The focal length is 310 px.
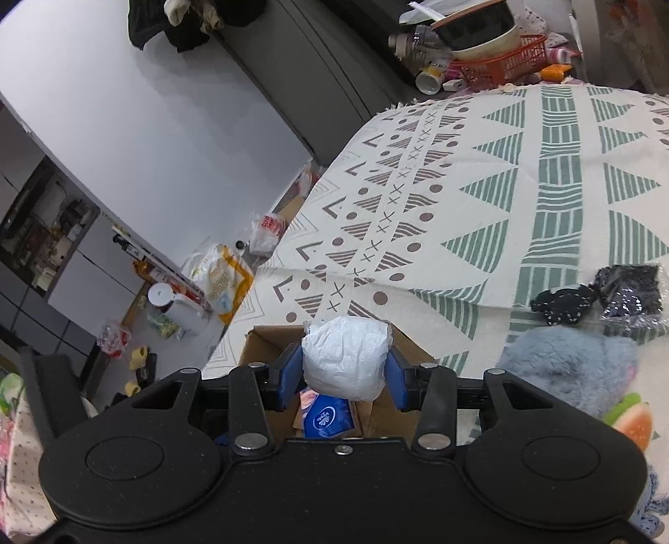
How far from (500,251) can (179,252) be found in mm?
1236

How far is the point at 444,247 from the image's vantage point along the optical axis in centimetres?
32.2

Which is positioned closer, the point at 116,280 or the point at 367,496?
the point at 367,496

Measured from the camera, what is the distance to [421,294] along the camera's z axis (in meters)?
0.28

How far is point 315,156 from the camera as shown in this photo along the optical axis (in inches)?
63.06

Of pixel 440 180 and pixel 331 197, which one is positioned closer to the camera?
pixel 440 180

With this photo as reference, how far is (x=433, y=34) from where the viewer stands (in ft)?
1.65

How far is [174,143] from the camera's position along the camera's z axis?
42.58 inches

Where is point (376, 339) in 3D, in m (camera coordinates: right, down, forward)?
(0.014, 0.026, 0.128)

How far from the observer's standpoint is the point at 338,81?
1099mm

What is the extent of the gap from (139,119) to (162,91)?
160 millimetres

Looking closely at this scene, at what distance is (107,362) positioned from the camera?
1.95m

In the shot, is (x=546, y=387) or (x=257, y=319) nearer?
(x=546, y=387)

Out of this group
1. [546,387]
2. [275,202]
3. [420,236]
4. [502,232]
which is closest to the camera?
[546,387]

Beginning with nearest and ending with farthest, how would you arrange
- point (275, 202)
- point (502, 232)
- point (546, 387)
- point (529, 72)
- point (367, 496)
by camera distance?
point (367, 496), point (546, 387), point (502, 232), point (529, 72), point (275, 202)

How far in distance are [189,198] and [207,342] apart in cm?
62.8

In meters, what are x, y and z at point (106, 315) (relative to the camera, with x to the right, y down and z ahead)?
(-1.786, 0.299, 1.840)

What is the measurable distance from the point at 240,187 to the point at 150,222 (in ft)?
1.47

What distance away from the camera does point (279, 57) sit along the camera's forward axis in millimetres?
1088

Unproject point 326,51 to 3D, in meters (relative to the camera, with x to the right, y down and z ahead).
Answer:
(-0.067, -0.866, 0.978)

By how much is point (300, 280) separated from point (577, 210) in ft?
1.12

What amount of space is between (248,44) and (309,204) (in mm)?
1123

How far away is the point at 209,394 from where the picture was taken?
3.28 inches
